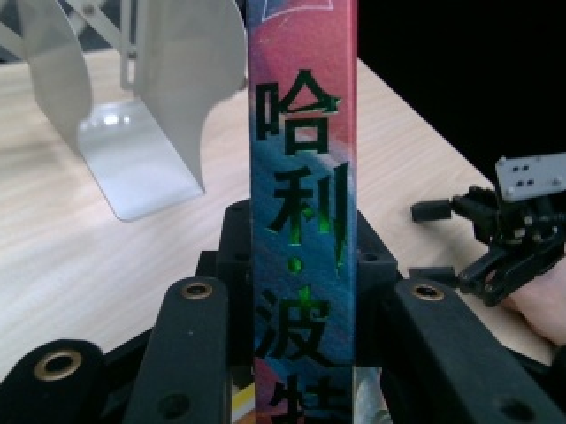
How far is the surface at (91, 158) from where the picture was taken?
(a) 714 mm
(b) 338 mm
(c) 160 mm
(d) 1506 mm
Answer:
b
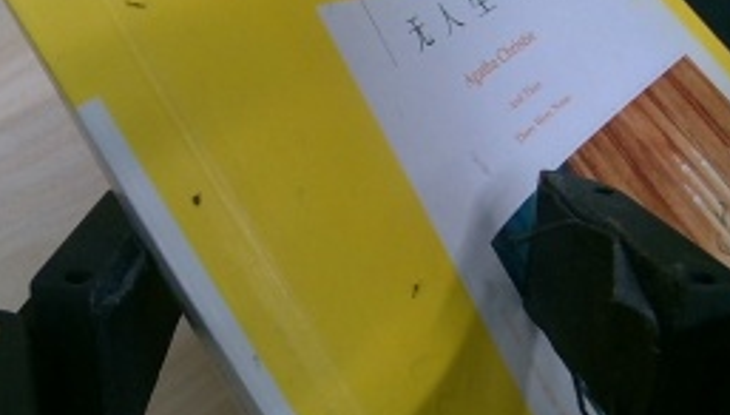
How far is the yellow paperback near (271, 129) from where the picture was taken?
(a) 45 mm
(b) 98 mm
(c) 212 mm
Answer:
b
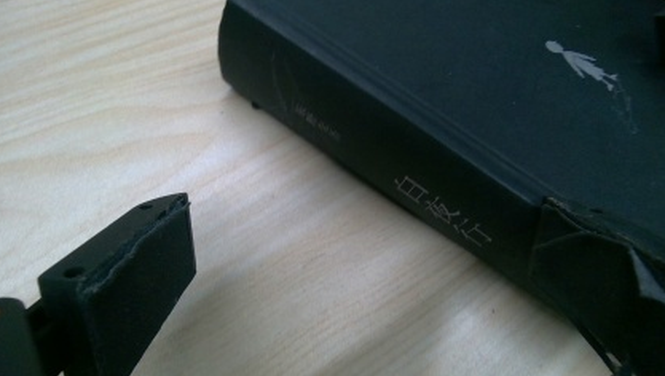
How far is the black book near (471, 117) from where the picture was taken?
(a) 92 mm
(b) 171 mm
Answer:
a
